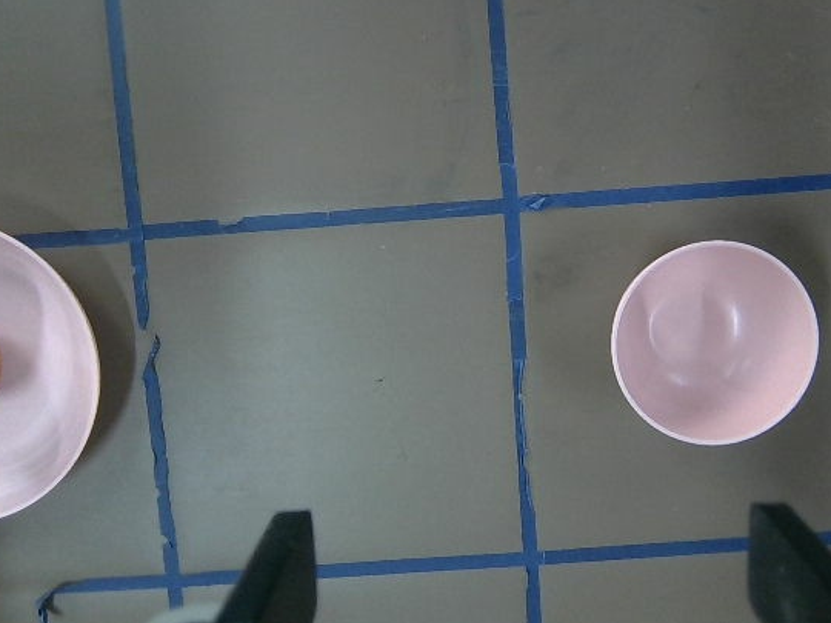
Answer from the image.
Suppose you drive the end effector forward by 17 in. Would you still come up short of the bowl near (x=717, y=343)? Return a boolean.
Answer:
False
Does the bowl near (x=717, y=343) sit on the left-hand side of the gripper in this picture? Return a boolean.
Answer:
False
